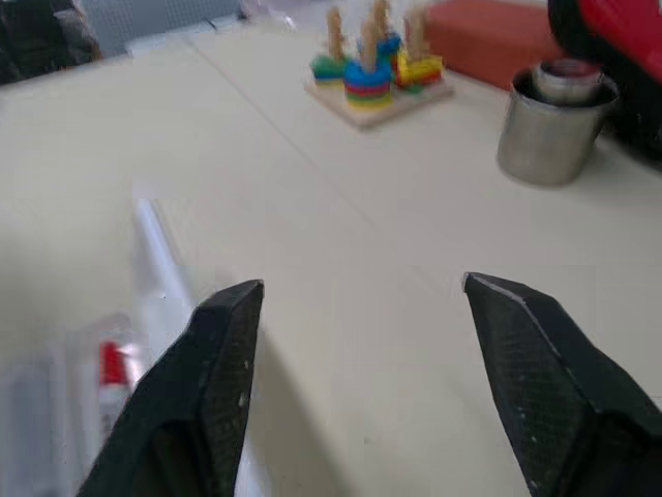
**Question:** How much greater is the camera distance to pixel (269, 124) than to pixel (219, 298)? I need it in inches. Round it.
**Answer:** 14

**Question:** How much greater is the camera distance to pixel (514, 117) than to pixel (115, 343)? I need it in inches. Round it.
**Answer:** 3

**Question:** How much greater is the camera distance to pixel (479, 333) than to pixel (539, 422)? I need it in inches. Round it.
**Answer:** 1

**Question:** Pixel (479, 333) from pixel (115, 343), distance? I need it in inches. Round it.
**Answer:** 9

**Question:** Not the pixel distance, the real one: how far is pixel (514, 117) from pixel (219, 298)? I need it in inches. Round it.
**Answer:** 13

